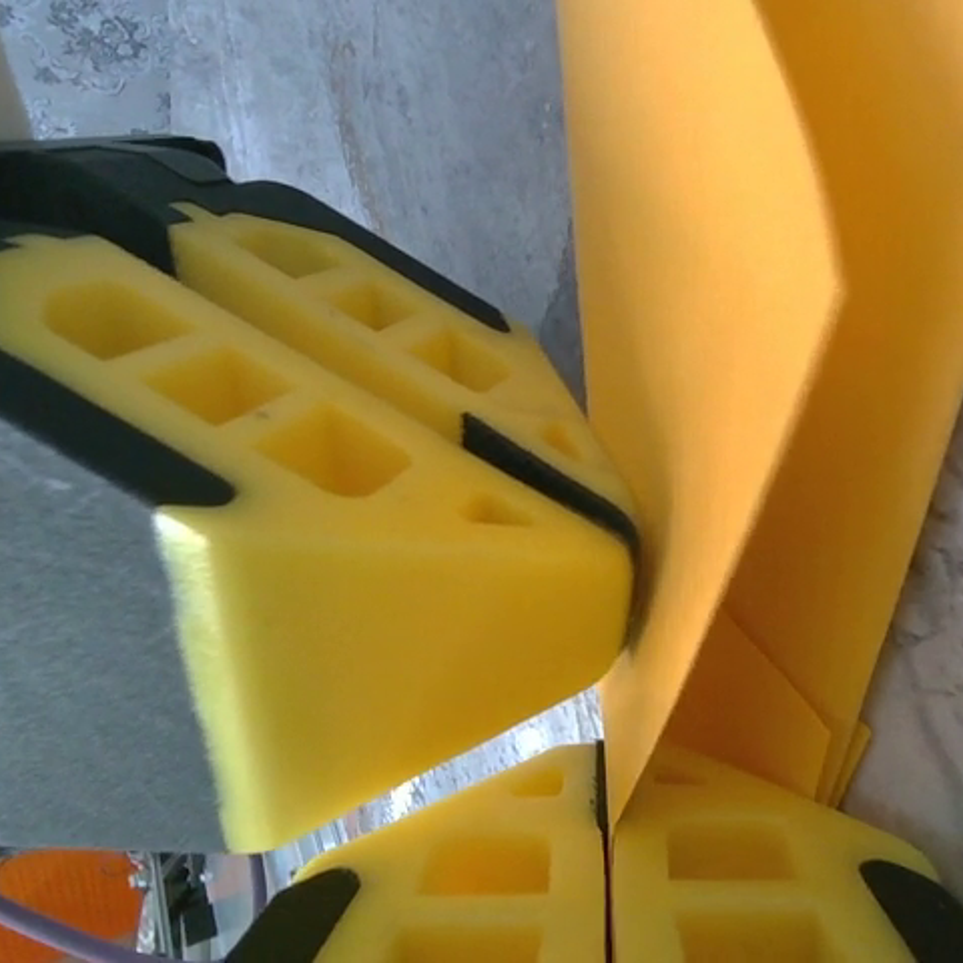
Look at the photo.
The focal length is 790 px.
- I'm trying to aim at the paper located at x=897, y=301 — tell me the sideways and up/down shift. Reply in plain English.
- The horizontal and vertical correction to target the paper located at x=897, y=301 is 23 mm right and 58 mm up.
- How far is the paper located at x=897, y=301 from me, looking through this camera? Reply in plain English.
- The paper located at x=897, y=301 is at a depth of 62 mm.
